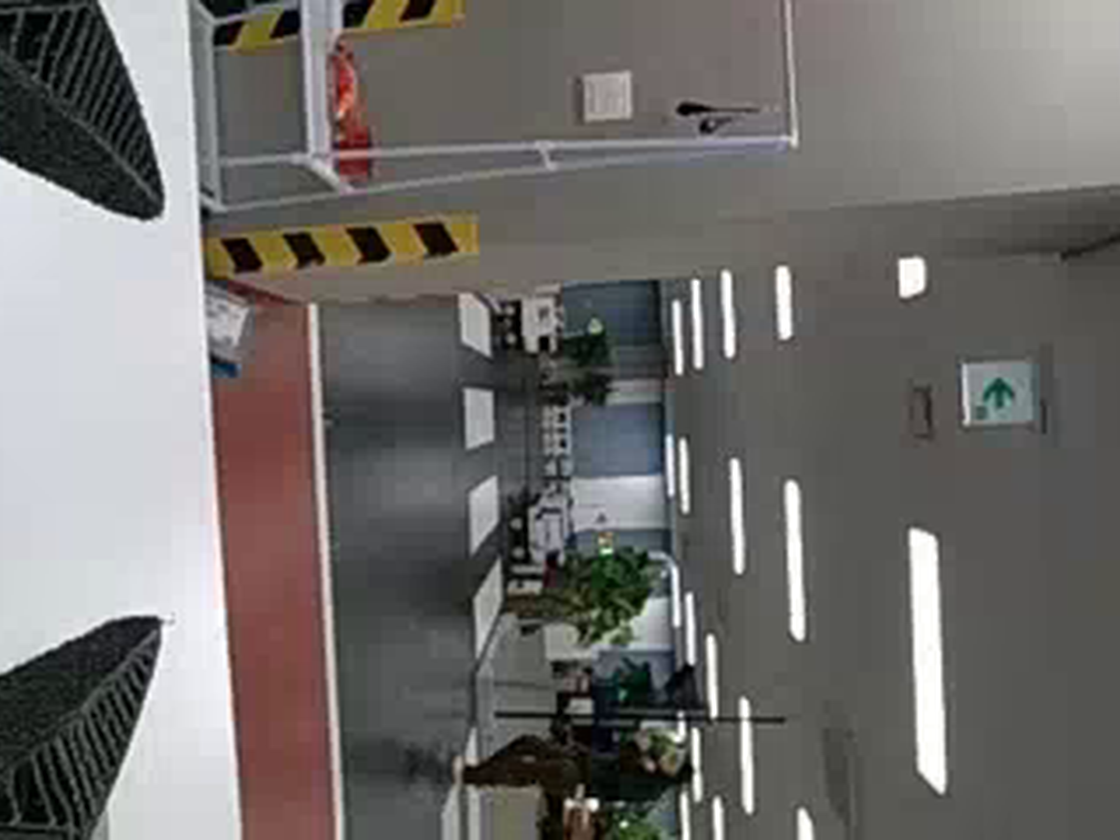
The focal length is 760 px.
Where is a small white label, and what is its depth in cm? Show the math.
Position in the image: (999, 383)
Opposite edges: (1001, 362), (1001, 425)
Size in the image = 425 − 362 = 63 px
Actual size ≈ 22.5 cm
Depth = focal length × actual size ÷ size in the image = 760 × 22.5 ÷ 63 = 271.4 cm
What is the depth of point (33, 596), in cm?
37.1
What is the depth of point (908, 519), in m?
3.941
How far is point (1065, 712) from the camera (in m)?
2.668
